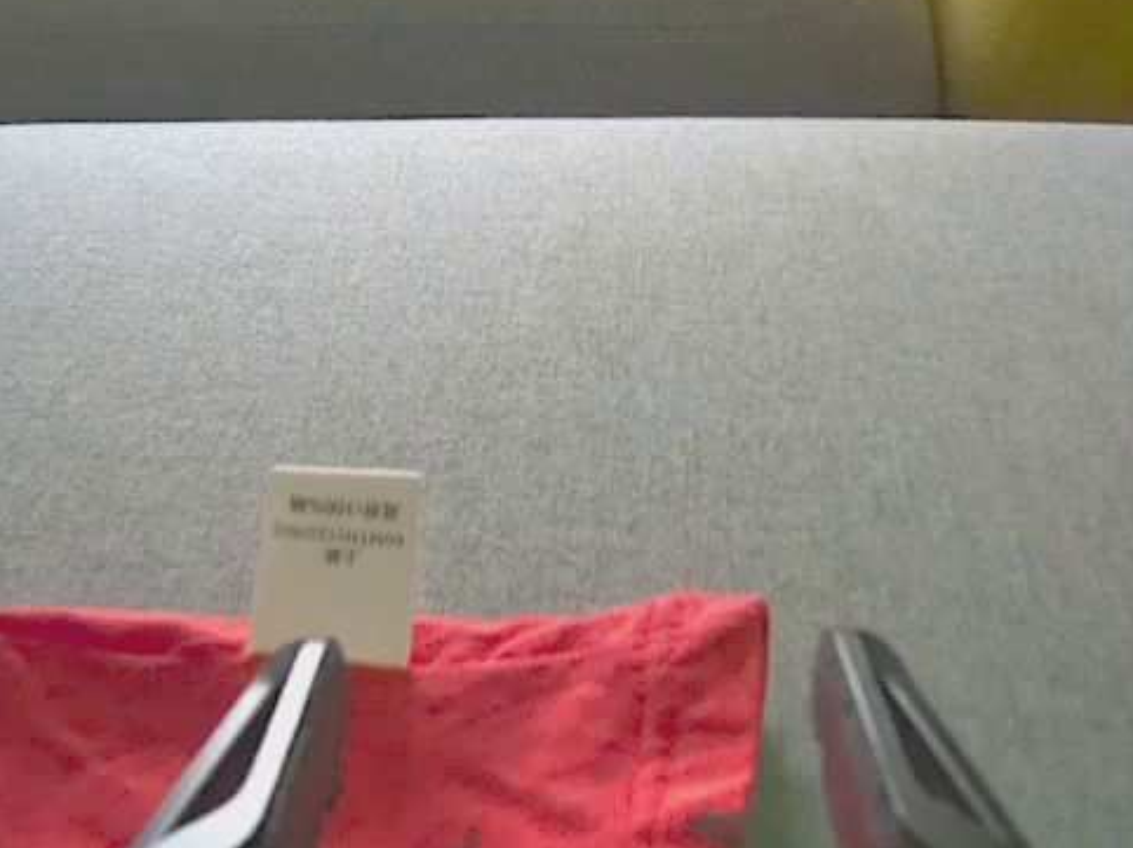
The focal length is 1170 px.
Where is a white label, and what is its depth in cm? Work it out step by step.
Pixel: (342, 513)
Edge pixels: (259, 556), (416, 571)
Span in pixels = sqrt((416 - 259)**2 + (571 - 556)**2) = 158 px
Physical span ~ 2.6 cm
Distance from the camera = focal length * physical span / span in pixels = 1170 * 2.6 / 158 = 19.3 cm
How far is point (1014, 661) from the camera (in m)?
0.197
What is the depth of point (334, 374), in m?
0.253
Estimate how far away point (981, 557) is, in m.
0.211
